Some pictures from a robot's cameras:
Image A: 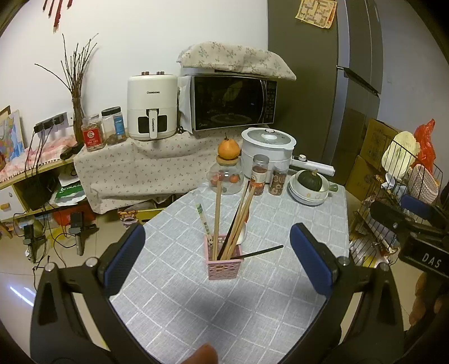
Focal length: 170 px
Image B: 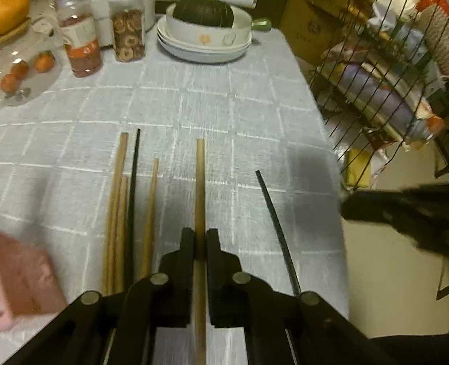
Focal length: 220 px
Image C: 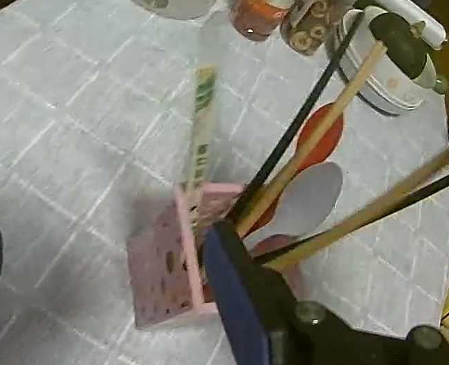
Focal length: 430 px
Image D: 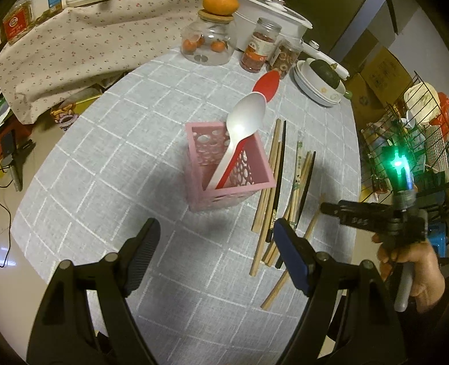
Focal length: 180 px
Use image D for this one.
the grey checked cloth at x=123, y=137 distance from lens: 24 cm
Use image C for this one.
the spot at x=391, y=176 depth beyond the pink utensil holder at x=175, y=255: 29 cm
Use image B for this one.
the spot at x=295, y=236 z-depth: 23 cm
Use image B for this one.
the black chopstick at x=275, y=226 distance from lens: 23 cm
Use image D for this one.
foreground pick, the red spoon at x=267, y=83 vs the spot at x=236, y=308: the red spoon at x=267, y=83
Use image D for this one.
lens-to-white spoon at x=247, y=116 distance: 16 cm
